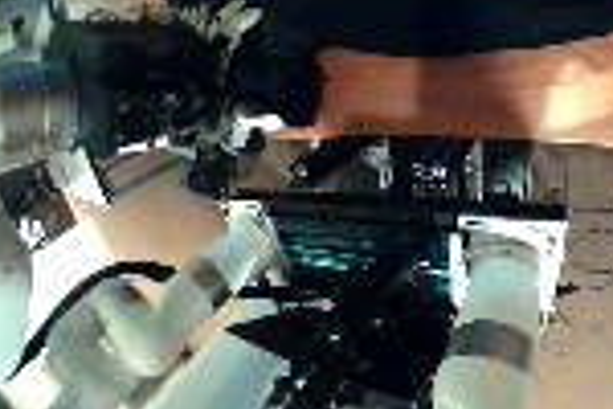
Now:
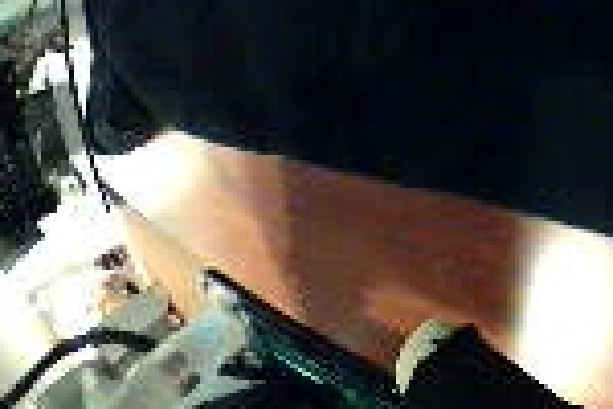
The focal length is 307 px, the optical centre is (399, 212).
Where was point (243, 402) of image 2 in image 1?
[269, 323]
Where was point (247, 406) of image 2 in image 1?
[275, 323]
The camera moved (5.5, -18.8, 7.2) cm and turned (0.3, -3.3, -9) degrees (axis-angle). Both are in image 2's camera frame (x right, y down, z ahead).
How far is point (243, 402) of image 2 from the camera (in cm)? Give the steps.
Same point in image 1: (269, 323)
Lens distortion: too large to triangulate
Estimated depth ≈ 48.7 cm
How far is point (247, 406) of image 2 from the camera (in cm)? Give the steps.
Same point in image 1: (275, 323)
Lens distortion: too large to triangulate
Estimated depth ≈ 47.9 cm
